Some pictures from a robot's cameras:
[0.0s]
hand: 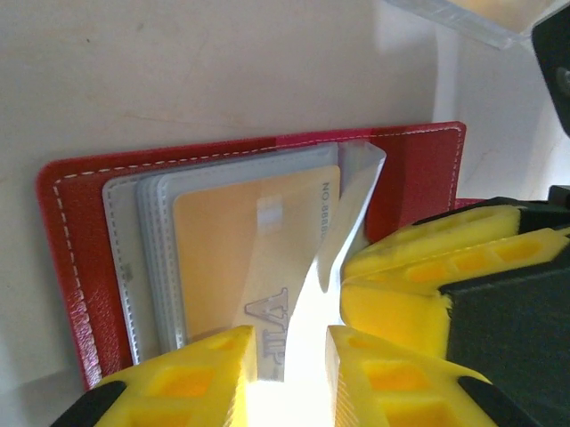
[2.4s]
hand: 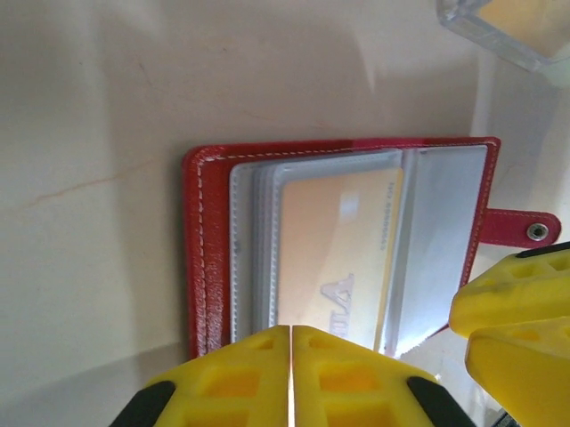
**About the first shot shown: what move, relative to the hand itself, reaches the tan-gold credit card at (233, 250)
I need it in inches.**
left by 0.6 in / up by 0.9 in / forward by 0.3 in

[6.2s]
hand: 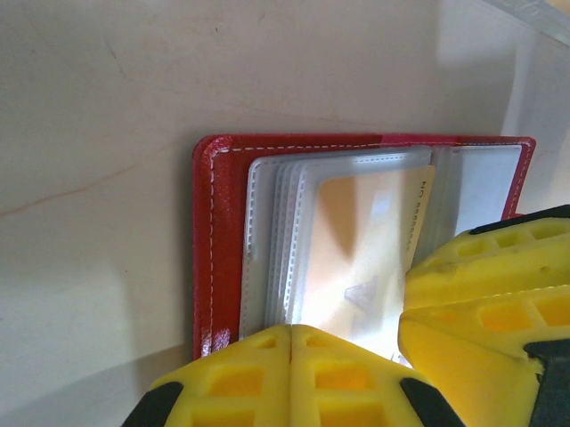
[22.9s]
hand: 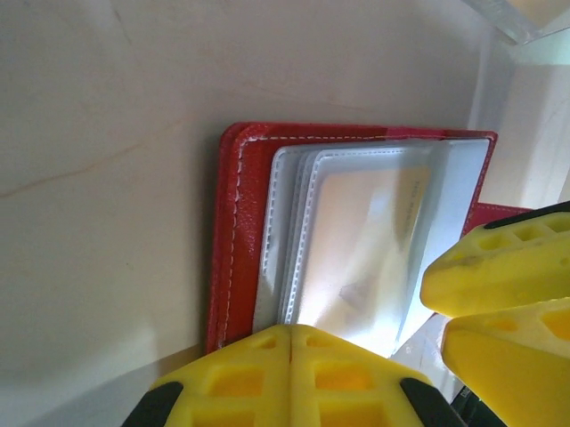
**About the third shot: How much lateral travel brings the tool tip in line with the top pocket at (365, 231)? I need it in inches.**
right by 0.9 in

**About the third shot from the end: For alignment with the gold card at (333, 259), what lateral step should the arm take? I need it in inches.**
right by 0.5 in

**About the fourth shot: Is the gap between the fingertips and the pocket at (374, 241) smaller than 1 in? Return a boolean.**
false

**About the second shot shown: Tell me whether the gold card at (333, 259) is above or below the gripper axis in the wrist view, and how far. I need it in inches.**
up by 0.4 in

